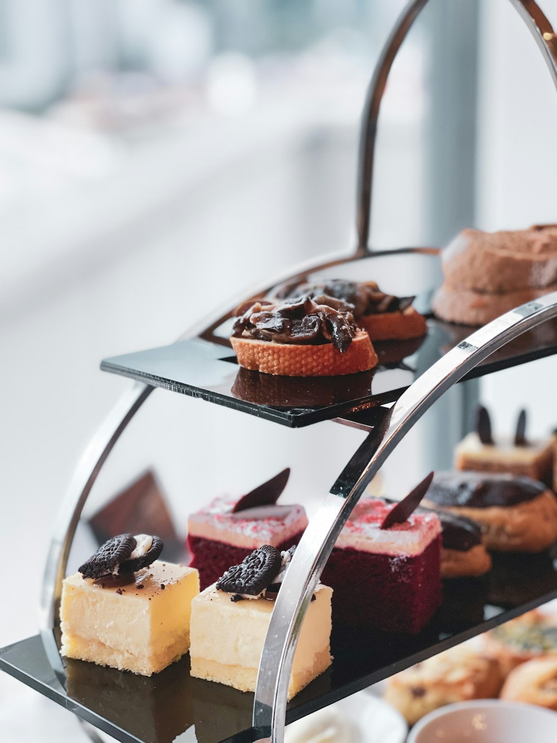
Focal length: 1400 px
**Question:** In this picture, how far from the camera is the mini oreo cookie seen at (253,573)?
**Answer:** Estimated at 42.2 centimeters.

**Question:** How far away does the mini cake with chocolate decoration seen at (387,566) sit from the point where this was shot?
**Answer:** I'd estimate 47.1 centimeters.

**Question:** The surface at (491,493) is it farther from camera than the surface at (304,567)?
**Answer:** Yes.

